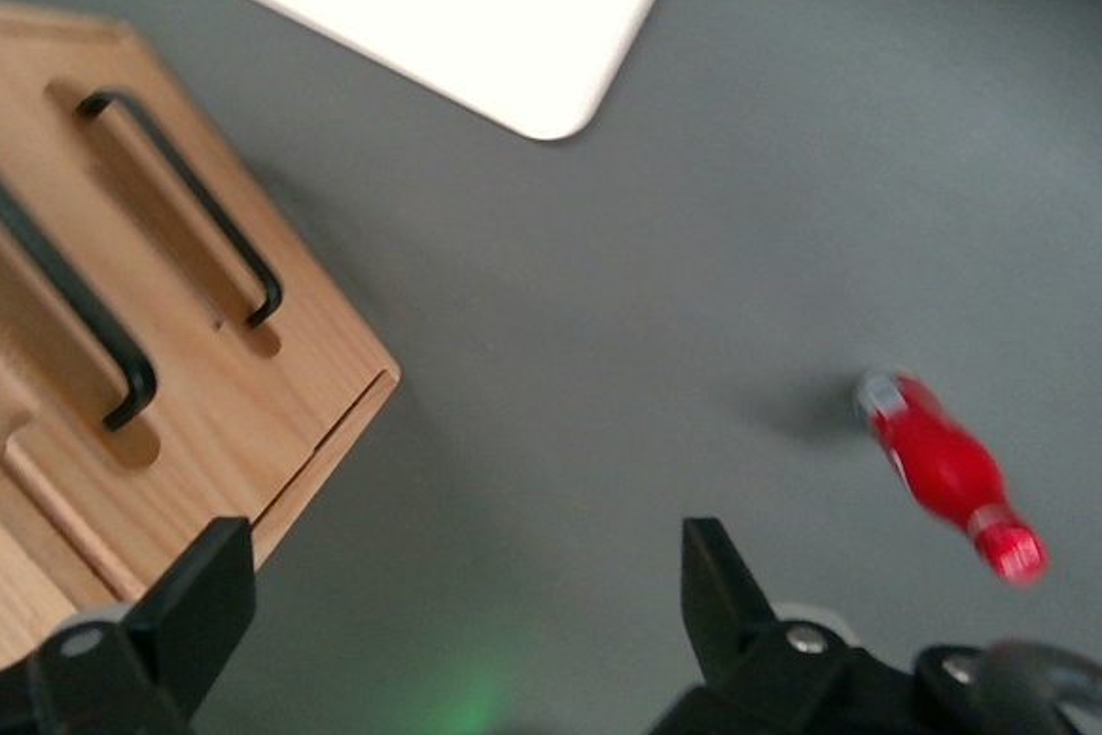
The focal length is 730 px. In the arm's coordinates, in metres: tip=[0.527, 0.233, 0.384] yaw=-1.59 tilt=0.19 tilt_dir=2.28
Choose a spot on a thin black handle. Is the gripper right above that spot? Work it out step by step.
Thin black handle: at (65, 279)
Where the gripper would land: (570, 215)
Offset right in the image ≈ -0.200 m
Offset up in the image ≈ 0.018 m (as if seen from straight overhead; perspective puts the point's pixel below the landing spot)
Image right, in the arm's axes = (cos(yaw), sin(yaw)) = (cos(-1.59), sin(-1.59)) = (-0.019, -1.000)
Image up, in the arm's axes = (-sin(yaw), cos(yaw)) = (1.000, -0.019)
Move = offset right × image right + offset up × image up = -0.200 × (-0.019, -1.000) + 0.018 × (1.000, -0.019) = (0.022, 0.200) m
New position = tip + move = (0.527, 0.233) + (0.022, 0.200) = (0.549, 0.433) m
Distance to move = √(0.022² + 0.200²) = 0.201 m
Lined up (within 0.02 m)? 0.201 ≥ 0.02, so no
